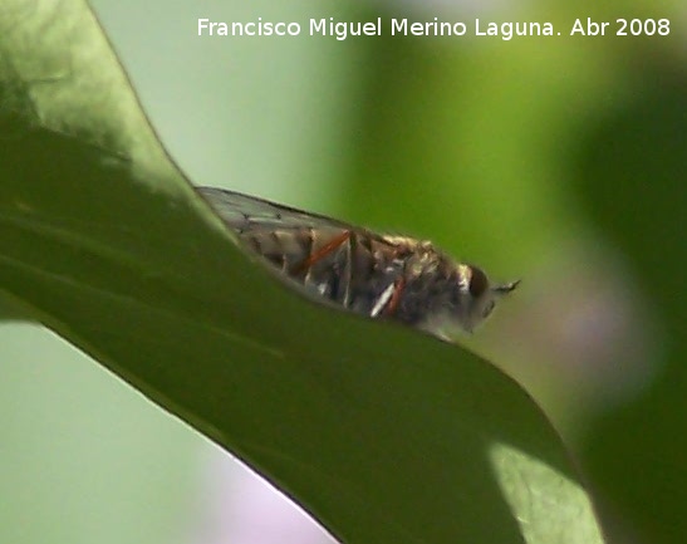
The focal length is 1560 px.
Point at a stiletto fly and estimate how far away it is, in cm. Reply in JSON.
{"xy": [361, 265], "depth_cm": 5.4}
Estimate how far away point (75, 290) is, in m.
0.031
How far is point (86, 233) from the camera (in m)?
0.031
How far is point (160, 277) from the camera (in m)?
0.031
